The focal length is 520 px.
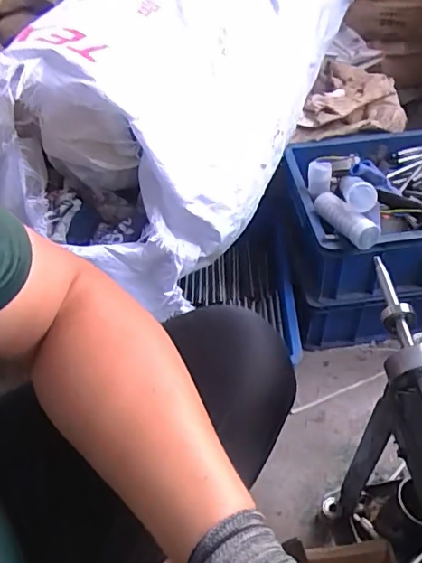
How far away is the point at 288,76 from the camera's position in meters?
0.847

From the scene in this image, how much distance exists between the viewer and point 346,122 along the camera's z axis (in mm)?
1063

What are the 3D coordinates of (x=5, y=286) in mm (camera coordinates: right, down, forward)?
(-132, 3, 341)

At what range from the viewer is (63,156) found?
0.743m

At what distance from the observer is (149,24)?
0.779m

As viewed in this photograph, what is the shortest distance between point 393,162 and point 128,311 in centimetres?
82.0

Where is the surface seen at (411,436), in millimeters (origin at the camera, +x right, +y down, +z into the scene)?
(203, 157, 517)

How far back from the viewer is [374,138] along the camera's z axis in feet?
3.380

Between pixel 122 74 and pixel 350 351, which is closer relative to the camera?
pixel 122 74

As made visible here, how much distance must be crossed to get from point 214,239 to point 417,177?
18.59 inches

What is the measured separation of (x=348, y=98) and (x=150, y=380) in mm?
874

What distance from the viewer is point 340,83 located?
108.9 centimetres

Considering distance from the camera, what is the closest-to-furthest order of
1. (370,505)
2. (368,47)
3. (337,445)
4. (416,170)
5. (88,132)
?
(88,132) < (370,505) < (337,445) < (416,170) < (368,47)

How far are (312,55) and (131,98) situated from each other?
337mm

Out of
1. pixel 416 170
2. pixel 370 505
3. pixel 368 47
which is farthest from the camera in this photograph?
pixel 368 47

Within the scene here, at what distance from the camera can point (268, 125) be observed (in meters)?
0.847

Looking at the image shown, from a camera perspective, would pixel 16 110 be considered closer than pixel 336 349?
Yes

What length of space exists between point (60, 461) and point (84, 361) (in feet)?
0.923

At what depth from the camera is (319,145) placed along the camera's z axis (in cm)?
101.4

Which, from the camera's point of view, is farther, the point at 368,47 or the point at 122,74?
the point at 368,47

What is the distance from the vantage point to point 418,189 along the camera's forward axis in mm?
991

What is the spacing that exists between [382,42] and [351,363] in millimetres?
1045

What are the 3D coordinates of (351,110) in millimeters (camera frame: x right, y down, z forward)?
(283, -342, 1031)
